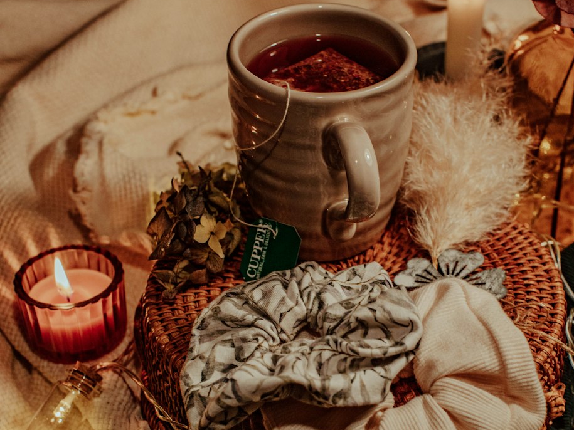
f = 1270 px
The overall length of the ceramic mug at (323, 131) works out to 0.125 meters.
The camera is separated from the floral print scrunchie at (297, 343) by 0.596 meters.
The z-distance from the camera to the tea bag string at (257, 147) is 0.621 meters.
